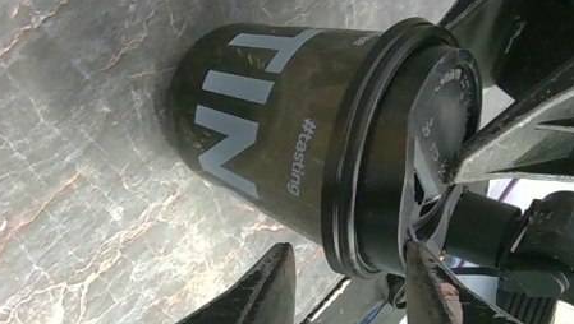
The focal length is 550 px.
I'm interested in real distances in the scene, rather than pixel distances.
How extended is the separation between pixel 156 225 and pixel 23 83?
0.081 metres

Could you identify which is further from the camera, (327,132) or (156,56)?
(156,56)

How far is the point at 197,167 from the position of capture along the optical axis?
0.715ft

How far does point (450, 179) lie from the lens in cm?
19.7

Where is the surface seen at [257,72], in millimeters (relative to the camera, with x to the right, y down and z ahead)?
(-9, -30, 190)

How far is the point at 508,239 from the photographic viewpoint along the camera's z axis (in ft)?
1.470

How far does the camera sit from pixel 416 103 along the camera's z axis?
0.159 m

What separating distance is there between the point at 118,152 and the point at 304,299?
183mm

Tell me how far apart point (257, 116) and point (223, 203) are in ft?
0.299

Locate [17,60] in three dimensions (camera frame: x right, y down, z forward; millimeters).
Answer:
(-79, -30, 175)

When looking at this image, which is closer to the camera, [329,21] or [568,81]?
[568,81]

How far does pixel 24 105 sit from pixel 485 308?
0.151 m

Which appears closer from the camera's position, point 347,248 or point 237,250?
point 347,248

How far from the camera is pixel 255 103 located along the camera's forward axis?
186mm

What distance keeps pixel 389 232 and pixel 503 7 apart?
130 mm

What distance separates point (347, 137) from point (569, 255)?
1.070 ft

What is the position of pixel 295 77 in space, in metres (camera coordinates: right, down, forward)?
(0.003, -0.027, 0.178)

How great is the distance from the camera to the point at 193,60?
216 millimetres

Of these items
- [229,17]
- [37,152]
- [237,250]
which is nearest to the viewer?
[37,152]

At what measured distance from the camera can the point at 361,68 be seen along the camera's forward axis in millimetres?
162

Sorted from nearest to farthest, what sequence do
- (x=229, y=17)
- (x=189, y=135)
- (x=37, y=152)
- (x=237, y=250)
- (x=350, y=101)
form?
(x=350, y=101), (x=37, y=152), (x=189, y=135), (x=229, y=17), (x=237, y=250)

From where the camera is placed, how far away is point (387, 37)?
0.166 m

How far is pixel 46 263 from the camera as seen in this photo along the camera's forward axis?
202 millimetres
